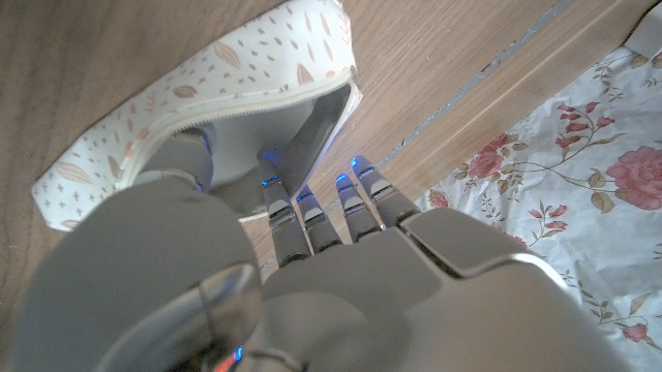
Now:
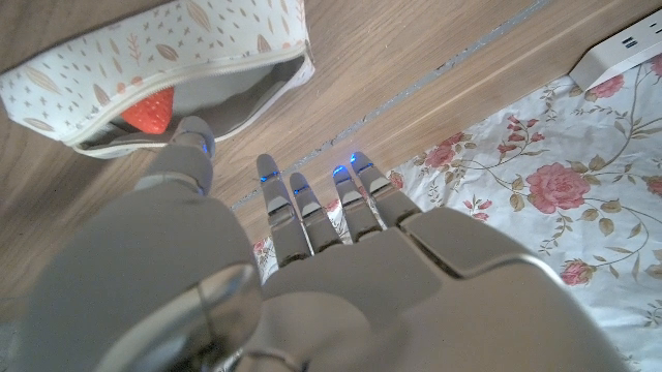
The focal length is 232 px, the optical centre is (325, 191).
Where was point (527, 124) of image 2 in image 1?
[585, 109]
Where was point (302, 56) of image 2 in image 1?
[348, 85]
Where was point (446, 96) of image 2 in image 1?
[490, 99]
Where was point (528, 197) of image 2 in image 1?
[616, 194]
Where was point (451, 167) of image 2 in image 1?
[502, 175]
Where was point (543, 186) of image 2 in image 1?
[634, 177]
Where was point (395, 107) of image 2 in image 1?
[435, 123]
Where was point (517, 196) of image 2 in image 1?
[601, 195]
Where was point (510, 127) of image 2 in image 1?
[564, 117]
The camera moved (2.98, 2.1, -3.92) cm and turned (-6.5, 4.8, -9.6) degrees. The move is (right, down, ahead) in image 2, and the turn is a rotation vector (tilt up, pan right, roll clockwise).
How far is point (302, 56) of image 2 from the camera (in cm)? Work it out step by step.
Match in image 1: (348, 85)
Lens distortion: small, but non-square pixels can throw off triangulation
Estimated depth ≈ 18.0 cm
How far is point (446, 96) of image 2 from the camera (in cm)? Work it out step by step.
Match in image 1: (490, 99)
Lens distortion: small, but non-square pixels can throw off triangulation
Estimated depth ≈ 36.4 cm
